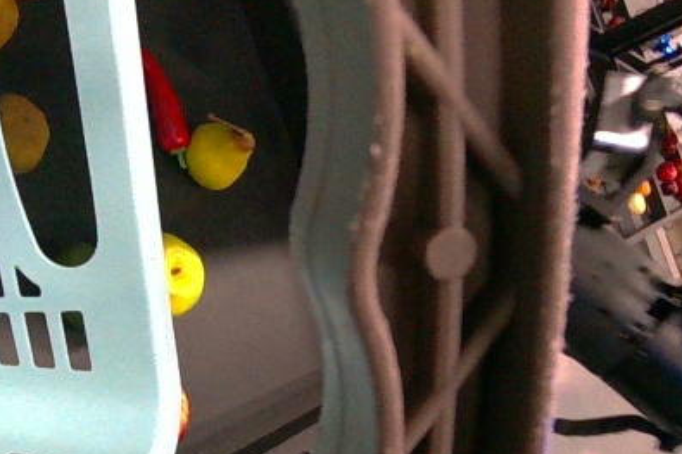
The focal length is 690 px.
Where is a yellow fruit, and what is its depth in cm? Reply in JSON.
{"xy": [220, 151], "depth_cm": 70.3}
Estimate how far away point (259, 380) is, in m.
0.730
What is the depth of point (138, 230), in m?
0.240
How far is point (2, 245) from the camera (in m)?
0.256
